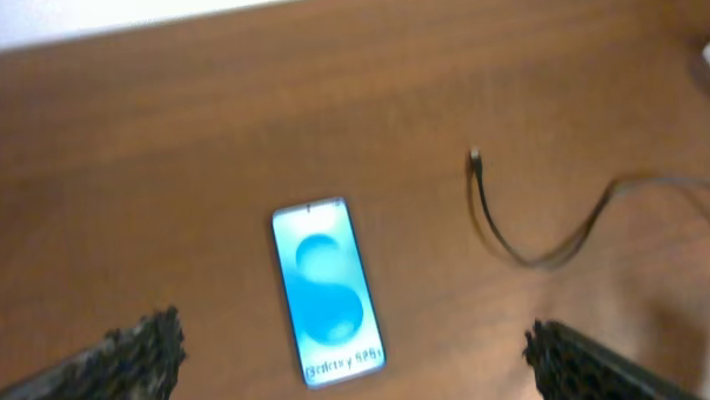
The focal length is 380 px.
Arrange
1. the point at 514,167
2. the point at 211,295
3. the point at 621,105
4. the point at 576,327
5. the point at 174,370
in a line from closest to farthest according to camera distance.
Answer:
the point at 174,370
the point at 211,295
the point at 576,327
the point at 514,167
the point at 621,105

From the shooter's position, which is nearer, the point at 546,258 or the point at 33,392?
the point at 33,392

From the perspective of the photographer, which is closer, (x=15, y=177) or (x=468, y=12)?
(x=15, y=177)

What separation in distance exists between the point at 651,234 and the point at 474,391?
26.4cm

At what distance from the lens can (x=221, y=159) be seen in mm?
386

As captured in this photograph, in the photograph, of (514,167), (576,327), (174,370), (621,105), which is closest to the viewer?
(174,370)

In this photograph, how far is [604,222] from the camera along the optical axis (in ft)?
1.335

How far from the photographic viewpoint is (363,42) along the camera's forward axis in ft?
1.449

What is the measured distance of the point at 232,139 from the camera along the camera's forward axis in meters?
0.393

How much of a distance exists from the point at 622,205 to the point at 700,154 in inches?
5.27

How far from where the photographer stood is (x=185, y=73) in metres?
0.409

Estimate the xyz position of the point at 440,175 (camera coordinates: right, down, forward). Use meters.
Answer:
(0.090, -0.026, 0.404)

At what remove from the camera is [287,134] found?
0.401 m

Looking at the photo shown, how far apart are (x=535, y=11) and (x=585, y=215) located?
270 mm

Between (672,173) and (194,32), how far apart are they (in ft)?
1.869

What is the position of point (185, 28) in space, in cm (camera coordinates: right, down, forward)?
(-18.7, -18.9, 42.4)

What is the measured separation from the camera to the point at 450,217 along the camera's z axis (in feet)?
1.287

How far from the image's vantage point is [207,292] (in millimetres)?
350

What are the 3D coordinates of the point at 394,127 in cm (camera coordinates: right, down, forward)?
(4.3, -7.8, 41.5)

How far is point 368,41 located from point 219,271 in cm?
30.0

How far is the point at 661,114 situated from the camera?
45.5 cm

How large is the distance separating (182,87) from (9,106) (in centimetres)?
16.3
